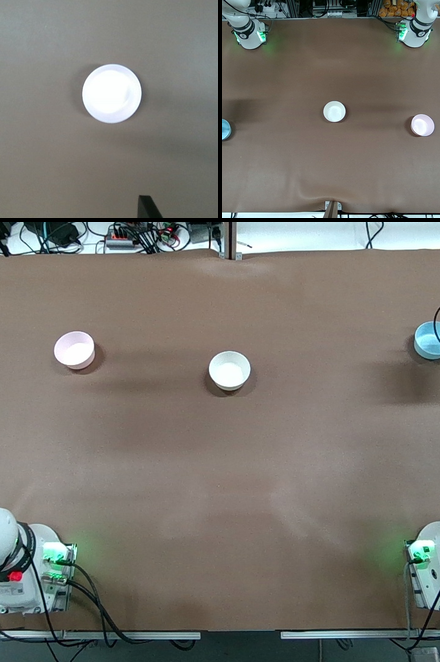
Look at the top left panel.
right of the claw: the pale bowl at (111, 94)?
Yes
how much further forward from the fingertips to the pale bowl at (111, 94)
36.6 centimetres.
